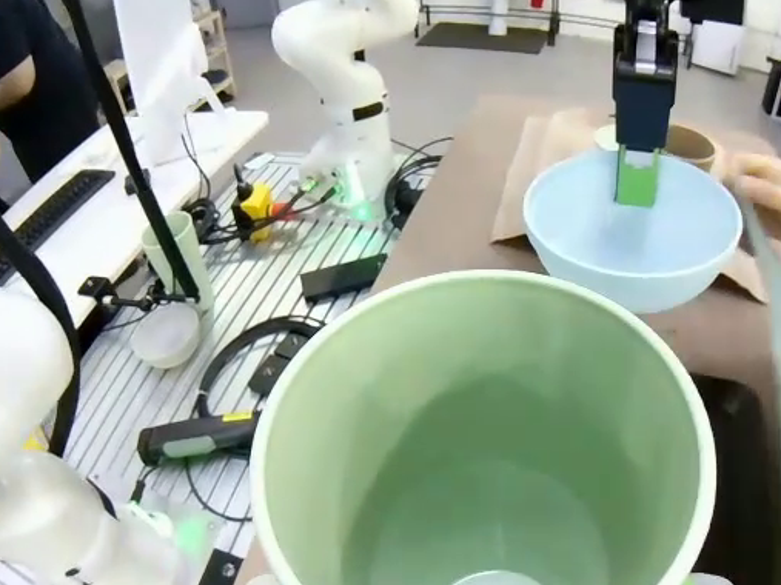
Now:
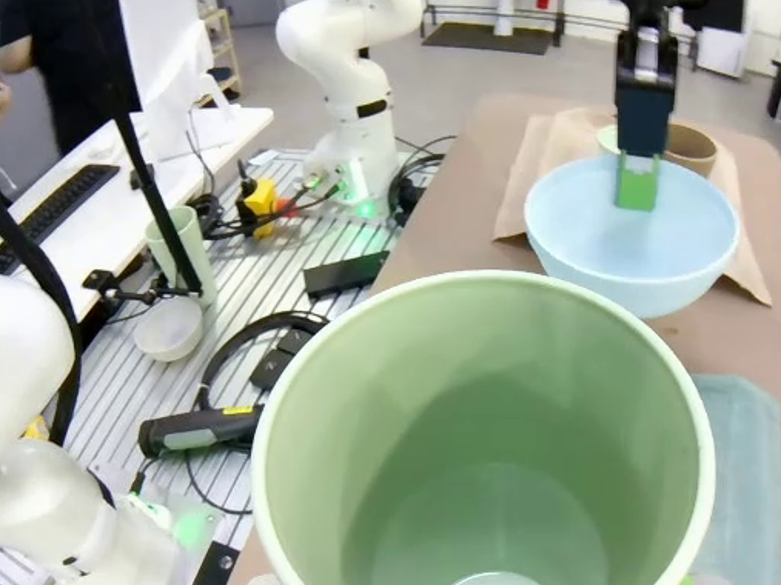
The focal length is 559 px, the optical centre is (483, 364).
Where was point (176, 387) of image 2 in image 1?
[174, 394]
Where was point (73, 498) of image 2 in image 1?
[73, 508]
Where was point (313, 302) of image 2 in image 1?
[310, 306]
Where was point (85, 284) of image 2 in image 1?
[81, 290]
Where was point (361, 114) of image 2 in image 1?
[357, 117]
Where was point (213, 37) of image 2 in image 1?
[207, 40]
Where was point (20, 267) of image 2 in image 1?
[15, 275]
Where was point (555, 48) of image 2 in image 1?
[550, 47]
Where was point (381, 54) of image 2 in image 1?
[376, 56]
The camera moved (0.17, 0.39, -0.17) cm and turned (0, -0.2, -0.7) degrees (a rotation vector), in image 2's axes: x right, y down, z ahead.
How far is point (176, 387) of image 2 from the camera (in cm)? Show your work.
Match in image 1: (174, 394)
Lens distortion: too large to triangulate
Depth ≈ 73.6 cm
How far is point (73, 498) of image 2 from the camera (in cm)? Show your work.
Match in image 1: (73, 508)
Lens distortion: too large to triangulate
Depth ≈ 39.4 cm
